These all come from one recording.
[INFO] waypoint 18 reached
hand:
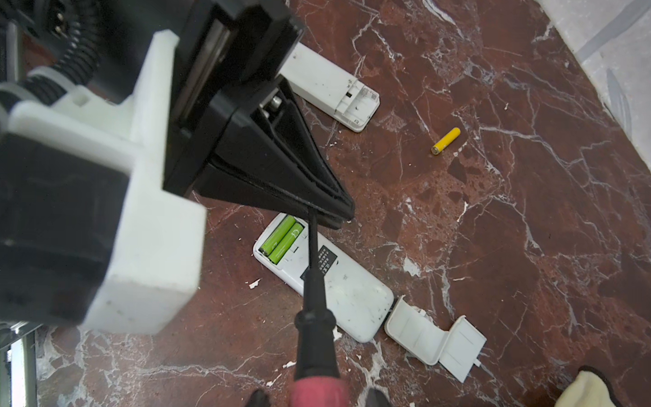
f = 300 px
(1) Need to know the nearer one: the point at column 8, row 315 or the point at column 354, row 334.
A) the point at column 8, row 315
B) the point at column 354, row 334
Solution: A) the point at column 8, row 315
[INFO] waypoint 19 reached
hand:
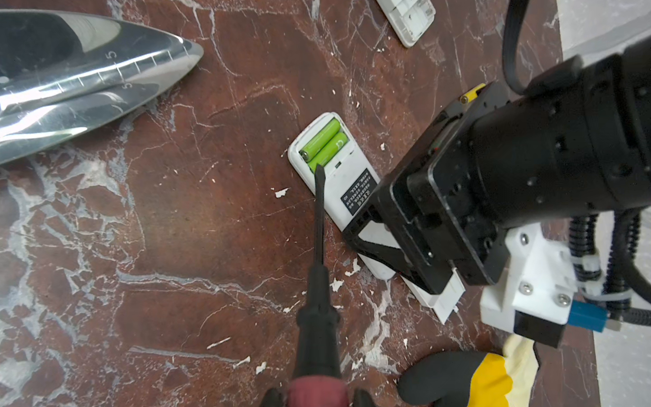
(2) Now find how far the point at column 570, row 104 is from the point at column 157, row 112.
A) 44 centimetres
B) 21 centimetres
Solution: B) 21 centimetres
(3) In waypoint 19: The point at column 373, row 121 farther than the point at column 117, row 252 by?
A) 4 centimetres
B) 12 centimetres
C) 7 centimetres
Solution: B) 12 centimetres
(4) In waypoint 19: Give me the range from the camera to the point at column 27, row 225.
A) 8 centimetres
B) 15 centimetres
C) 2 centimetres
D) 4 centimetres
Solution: B) 15 centimetres
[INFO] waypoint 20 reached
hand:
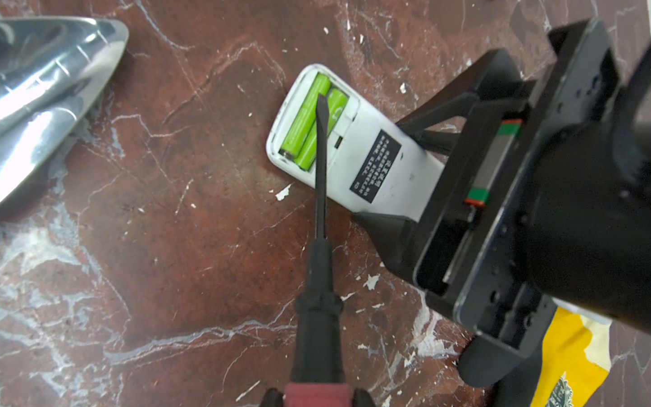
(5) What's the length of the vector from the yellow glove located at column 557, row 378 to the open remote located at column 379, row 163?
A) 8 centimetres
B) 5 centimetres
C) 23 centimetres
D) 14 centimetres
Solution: C) 23 centimetres
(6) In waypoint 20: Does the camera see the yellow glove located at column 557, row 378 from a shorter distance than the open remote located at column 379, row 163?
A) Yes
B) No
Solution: B) No
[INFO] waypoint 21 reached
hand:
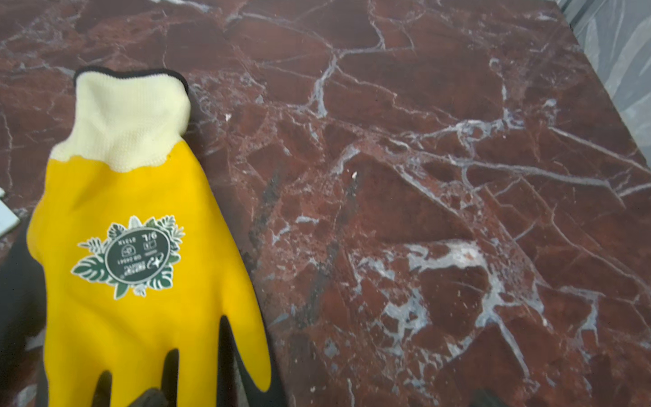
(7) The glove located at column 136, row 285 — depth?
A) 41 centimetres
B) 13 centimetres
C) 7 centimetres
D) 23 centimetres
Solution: B) 13 centimetres
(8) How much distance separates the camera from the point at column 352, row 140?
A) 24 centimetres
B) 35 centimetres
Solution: A) 24 centimetres
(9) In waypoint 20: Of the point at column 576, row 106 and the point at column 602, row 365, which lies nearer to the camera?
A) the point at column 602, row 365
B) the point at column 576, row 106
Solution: B) the point at column 576, row 106
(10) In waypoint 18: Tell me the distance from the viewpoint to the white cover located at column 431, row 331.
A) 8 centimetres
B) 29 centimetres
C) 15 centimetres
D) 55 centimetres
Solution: B) 29 centimetres
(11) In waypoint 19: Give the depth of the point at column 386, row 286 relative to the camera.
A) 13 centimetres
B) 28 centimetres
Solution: B) 28 centimetres
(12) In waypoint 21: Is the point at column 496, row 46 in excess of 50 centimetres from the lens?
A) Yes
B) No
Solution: B) No
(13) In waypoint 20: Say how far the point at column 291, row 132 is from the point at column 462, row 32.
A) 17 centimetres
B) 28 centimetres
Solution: A) 17 centimetres
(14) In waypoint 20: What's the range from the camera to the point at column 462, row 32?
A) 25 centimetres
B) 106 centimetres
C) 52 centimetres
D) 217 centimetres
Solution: A) 25 centimetres
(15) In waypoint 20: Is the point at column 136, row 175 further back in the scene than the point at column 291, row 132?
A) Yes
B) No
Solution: B) No
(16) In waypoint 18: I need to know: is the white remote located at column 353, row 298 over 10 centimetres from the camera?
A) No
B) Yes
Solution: B) Yes
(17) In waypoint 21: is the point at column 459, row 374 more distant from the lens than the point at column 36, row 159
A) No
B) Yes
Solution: A) No
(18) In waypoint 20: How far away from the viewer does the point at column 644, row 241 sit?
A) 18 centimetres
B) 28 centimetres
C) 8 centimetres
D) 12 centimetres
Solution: C) 8 centimetres
